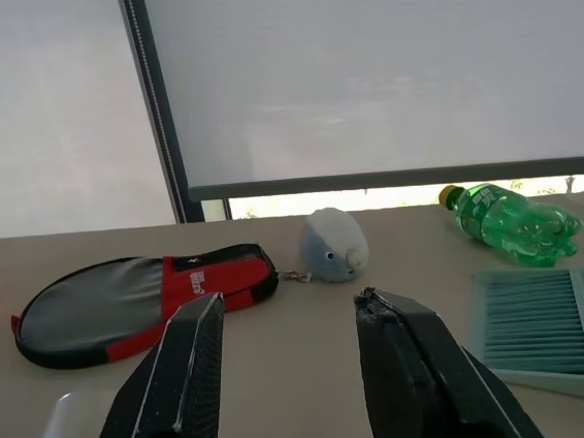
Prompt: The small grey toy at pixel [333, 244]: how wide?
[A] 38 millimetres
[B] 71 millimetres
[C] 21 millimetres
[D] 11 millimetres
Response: B

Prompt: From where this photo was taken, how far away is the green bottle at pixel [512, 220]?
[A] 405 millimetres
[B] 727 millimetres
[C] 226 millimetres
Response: A

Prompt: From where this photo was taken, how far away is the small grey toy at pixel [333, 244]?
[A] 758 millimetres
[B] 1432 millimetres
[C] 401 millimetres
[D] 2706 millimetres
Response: C

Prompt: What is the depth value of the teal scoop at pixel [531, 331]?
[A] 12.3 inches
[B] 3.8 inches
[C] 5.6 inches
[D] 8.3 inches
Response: A

